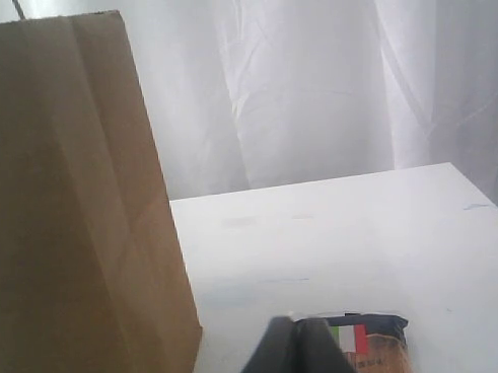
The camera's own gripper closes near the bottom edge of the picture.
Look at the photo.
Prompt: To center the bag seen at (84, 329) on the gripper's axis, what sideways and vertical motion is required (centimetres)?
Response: Left by 10.9 cm and down by 7.1 cm

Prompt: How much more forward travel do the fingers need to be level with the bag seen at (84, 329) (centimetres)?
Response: 12.9 cm

